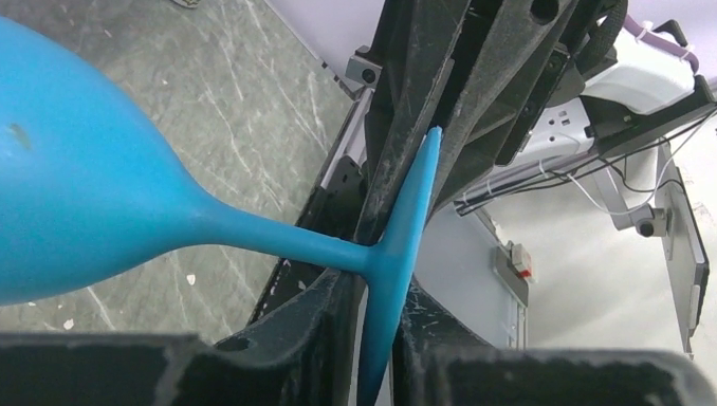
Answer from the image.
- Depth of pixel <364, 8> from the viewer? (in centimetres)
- 71.0 cm
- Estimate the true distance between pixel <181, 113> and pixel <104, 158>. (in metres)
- 0.436 m
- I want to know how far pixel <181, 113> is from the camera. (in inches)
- 19.9 in
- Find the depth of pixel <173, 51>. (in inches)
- 20.9 in
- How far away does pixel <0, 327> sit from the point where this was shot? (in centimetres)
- 33.0 cm
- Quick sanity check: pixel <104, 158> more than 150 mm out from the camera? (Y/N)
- N
